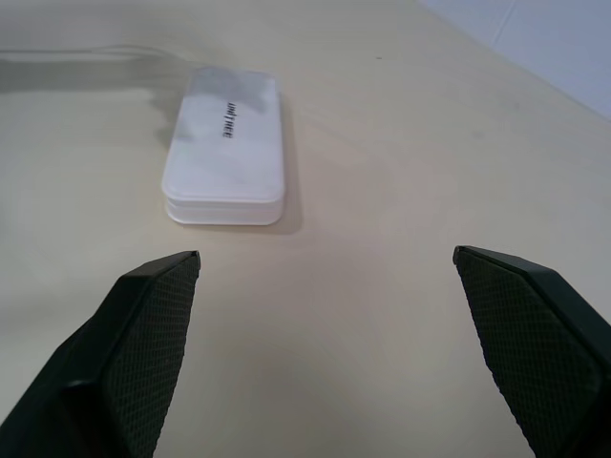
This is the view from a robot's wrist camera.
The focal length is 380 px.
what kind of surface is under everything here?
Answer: It's a plain, smooth beige surface, like a tabletop.
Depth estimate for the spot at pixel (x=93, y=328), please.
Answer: Approximately 2.4 inches.
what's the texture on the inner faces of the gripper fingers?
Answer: fine grid-like texture
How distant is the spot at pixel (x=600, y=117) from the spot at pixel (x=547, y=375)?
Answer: ~20.4 inches
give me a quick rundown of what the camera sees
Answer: A white rounded box with a short dark word printed on it sits in the upper left. Two dark gripper fingers come in from the bottom corners, open and holding nothing. A blurry strip runs in from the left edge near the box.
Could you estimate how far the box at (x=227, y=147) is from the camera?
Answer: Depth: 9.3 inches.
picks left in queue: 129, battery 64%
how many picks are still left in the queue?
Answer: There are 129 picks left.
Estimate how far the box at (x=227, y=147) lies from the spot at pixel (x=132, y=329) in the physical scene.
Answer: The distance is about 7.4 inches.
